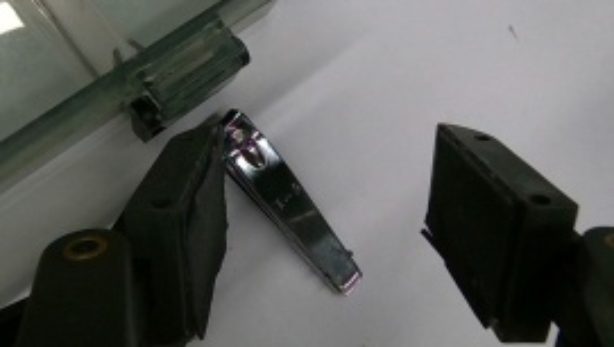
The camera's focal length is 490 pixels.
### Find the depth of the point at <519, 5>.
16.9 cm

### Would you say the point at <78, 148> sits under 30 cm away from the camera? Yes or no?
yes

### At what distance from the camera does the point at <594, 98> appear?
17.8 cm

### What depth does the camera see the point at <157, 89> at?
9.1 cm

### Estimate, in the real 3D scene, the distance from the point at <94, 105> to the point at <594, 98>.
16.9 cm

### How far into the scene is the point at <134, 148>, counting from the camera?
12.1 cm

